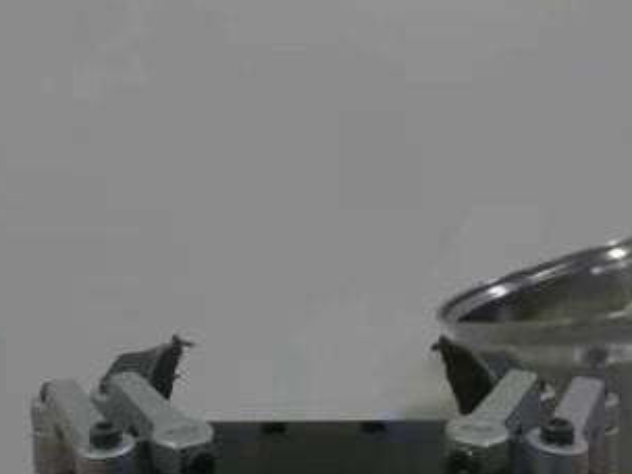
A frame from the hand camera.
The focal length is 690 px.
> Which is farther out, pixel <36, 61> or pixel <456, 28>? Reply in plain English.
Given pixel <36, 61> and pixel <456, 28>, the farther one from the lens is pixel <456, 28>.
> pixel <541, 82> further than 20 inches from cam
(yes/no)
Yes
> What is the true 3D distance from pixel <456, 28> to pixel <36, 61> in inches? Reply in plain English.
The estimated distance from pixel <36, 61> to pixel <456, 28> is 16.0 inches.
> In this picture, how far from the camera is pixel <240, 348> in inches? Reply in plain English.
The camera is separated from pixel <240, 348> by 25.4 inches.
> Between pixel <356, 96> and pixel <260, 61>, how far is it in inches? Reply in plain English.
The distance separating pixel <260, 61> and pixel <356, 96> is roughly 3.9 inches.
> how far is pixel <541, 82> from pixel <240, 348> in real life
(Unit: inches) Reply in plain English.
The direct distance between pixel <240, 348> and pixel <541, 82> works out to 16.0 inches.
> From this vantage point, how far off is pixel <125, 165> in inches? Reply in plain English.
The depth of pixel <125, 165> is 24.3 inches.
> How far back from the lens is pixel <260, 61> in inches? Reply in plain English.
The camera is separated from pixel <260, 61> by 25.3 inches.
